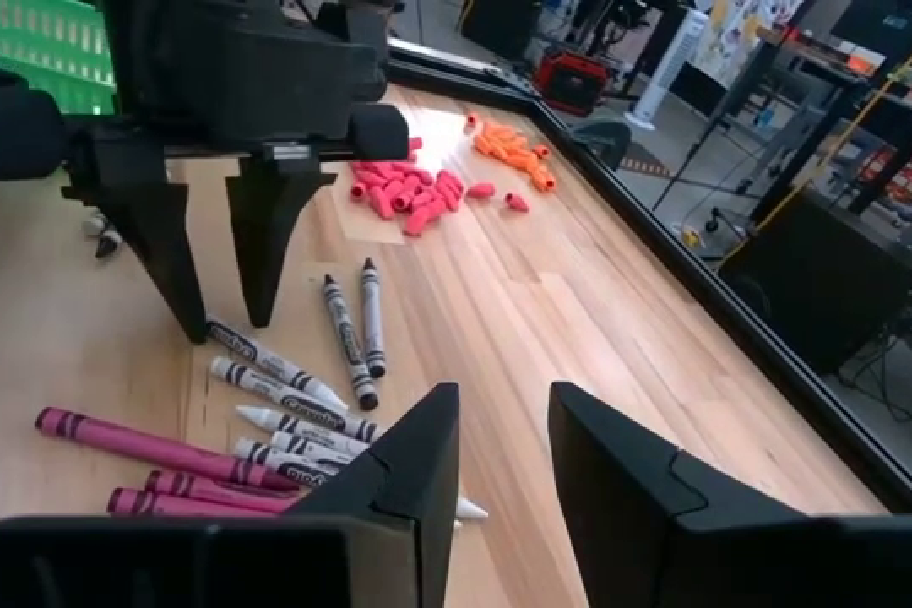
If a vertical crop line were drawn between the maroon crayon located at (68, 424) and the silvery crayon located at (237, 374), which side, right or left, should you keep to retain the silvery crayon located at (237, 374)?
Right
To keep clear of the silvery crayon located at (237, 374), should the operator jog the gripper to the left or right, as seen in the camera image?
Right
To drag a selection box from the center of the silvery-grey crayon located at (331, 289) to the center of the maroon crayon located at (68, 424) in top-origin pixel coordinates, would the y displacement be negative or positive?
Positive
Comparing closeness to the camera, which of these claims is a mistake: the maroon crayon located at (68, 424) is nearer or the silvery-grey crayon located at (331, 289) is nearer?
The silvery-grey crayon is nearer
During a right-to-left gripper sweep in the camera's view, is the silvery-grey crayon located at (331, 289) reached after or before the gripper's present spot?
After
In a left-right flipped copy of this picture, which side would the maroon crayon located at (68, 424) be on relative to the silvery-grey crayon located at (331, 289), right or left?
Right
